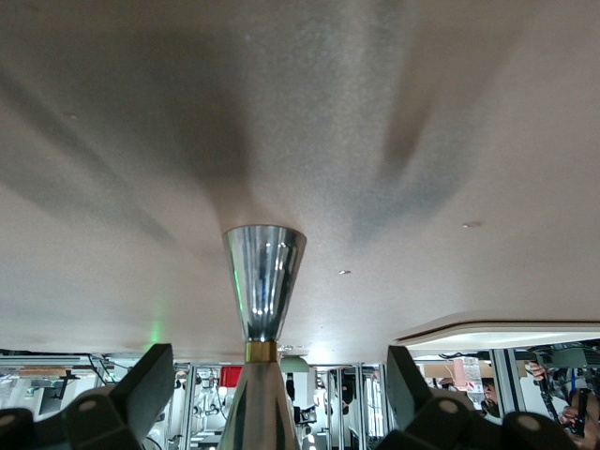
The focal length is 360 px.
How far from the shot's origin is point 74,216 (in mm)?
152

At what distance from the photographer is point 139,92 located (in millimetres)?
86

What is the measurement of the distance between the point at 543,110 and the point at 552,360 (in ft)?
3.030

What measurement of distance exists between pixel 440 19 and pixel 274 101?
0.131 feet

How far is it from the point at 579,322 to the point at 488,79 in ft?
1.649

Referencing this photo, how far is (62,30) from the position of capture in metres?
0.070

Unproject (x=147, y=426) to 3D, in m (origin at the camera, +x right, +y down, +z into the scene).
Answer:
(-0.055, 0.070, 0.128)

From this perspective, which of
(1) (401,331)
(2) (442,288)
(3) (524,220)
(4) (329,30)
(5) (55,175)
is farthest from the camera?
(1) (401,331)

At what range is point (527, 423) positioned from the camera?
0.094 metres

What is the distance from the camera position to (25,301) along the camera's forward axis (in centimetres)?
32.3

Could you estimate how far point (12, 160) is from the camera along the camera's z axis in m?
0.112

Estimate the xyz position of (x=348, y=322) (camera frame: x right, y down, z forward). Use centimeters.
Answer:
(5.7, 11.8, 45.8)

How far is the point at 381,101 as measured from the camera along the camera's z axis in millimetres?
89

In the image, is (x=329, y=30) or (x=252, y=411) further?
(x=252, y=411)

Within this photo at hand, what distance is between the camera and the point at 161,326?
0.495 m

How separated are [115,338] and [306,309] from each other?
46.1 cm

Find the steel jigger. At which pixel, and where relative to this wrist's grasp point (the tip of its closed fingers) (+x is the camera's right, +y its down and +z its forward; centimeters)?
(263,282), offset (-0.7, -3.8, -0.3)

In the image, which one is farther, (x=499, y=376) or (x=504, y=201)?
(x=499, y=376)
